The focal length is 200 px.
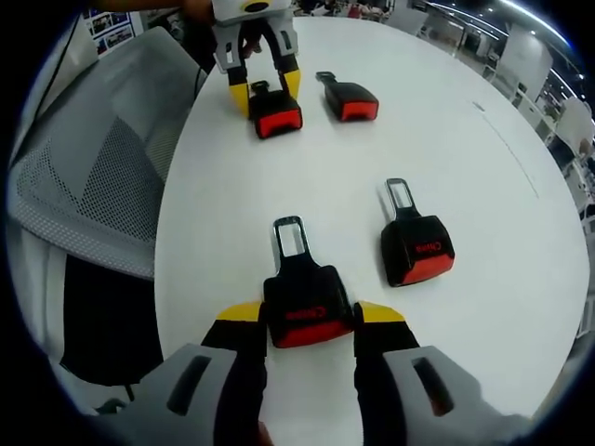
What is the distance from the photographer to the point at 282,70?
0.187 metres

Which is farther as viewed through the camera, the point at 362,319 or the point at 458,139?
the point at 458,139

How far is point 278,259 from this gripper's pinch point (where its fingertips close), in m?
0.046

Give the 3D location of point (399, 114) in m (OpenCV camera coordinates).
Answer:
(0.145, -0.163, 0.242)

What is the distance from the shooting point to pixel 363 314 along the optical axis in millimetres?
93

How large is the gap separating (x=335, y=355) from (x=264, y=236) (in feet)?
0.351

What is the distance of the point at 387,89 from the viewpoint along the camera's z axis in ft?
0.936

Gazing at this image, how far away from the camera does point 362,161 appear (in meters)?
0.194

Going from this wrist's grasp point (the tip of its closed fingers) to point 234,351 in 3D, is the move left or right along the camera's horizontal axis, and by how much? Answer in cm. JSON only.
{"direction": "left", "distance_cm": 3.0}

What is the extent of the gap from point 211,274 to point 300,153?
14.4cm

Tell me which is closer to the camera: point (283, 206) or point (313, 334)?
point (313, 334)

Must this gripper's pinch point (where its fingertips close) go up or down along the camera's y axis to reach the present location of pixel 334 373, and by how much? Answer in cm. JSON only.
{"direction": "down", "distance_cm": 4.6}

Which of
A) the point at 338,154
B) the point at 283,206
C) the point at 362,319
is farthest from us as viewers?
the point at 338,154

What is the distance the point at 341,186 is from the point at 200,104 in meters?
0.287

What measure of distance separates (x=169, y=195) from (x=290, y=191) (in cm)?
13.3

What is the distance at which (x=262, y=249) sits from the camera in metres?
0.152

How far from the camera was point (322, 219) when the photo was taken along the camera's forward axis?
0.535ft

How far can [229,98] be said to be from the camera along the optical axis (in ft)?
0.864

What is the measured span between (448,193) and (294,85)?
22.4 centimetres

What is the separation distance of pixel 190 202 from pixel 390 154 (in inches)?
8.68

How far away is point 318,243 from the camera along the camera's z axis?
15.4cm

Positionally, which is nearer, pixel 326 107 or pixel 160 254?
pixel 160 254

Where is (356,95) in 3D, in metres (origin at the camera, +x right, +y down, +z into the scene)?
(0.064, -0.154, 0.198)

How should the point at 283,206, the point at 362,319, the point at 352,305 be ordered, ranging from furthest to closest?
the point at 283,206, the point at 352,305, the point at 362,319

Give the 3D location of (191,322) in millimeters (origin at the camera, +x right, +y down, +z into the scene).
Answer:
(-89, 80, 123)

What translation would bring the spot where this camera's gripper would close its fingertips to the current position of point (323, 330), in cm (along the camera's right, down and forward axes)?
(0.7, 0.2, -2.2)

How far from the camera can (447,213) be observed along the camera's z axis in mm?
166
